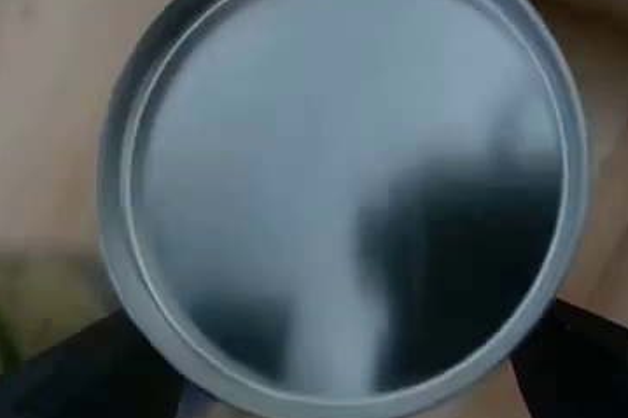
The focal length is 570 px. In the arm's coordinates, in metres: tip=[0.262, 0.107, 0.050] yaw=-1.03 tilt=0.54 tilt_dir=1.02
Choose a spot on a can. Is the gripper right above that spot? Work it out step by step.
Can: pixel (348, 231)
Spot straight below the gripper: (360, 317)
Gap right in the picture ≈ 0.005 m, ignoring height (the point only appears left of the landing spot because of the viewpoint)
Gap up in the picture ≈ 0.014 m
Picture right, in the arm's axes = (cos(yaw), sin(yaw)) = (cos(-1.03), sin(-1.03)) = (0.515, -0.857)
Picture up, in the arm's axes = (-sin(yaw), cos(yaw)) = (0.857, 0.515)
Move = gap right * picture right + gap up * picture up = 0.005 * (0.515, -0.857) + 0.014 * (0.857, 0.515) = (0.015, 0.003) m
Target = tip + move = (0.262, 0.107) + (0.015, 0.003) = (0.277, 0.110) m
Distance to move = sqrt(0.015^2 + 0.003^2) = 0.015 m
Lined up (within 0.02 m)? 0.015 < 0.02, so yes
